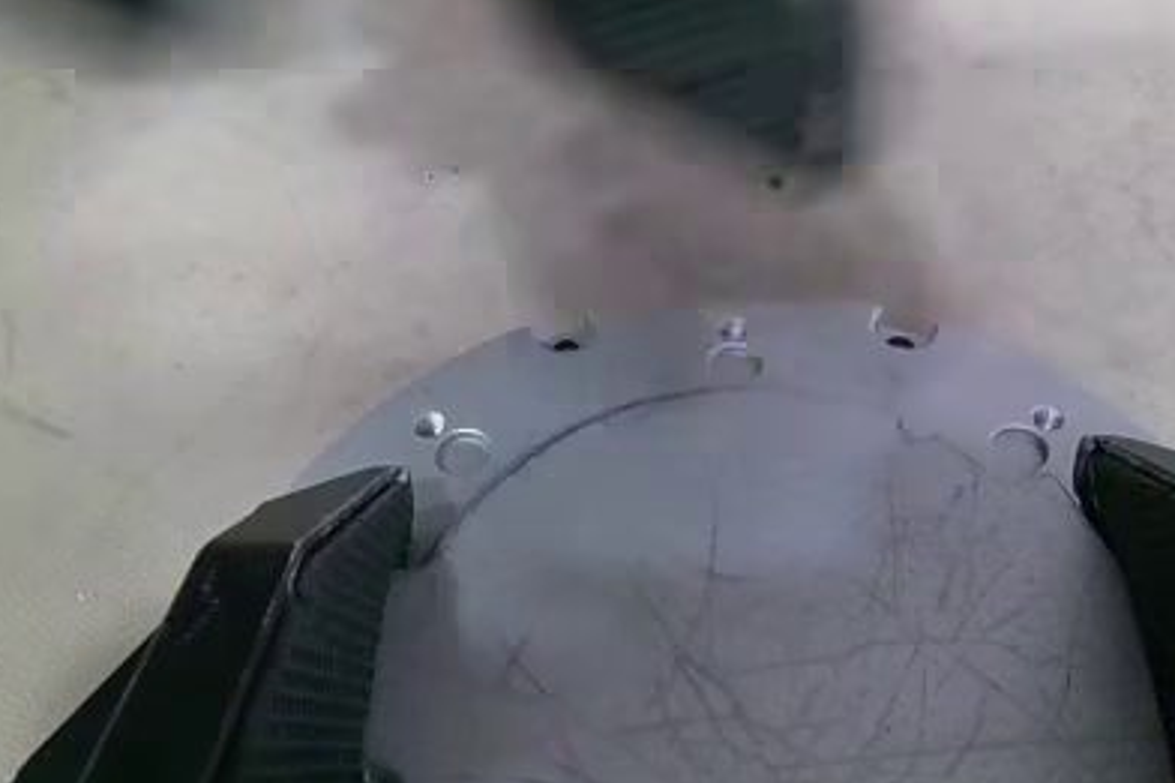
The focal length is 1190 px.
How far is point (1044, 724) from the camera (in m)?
0.09
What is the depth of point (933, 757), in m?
0.09
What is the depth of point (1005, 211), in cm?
16.4
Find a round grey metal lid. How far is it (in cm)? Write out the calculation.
Location: (765, 736)
Edges: (371, 753), (1138, 649)
Size in the image = √((1138 - 371)² + (753 - 649)²) = 774 px
Physical size ≈ 6.0 cm
Distance = focal length × physical size / size in the image = 1190 × 6.0 / 774 = 9.2 cm
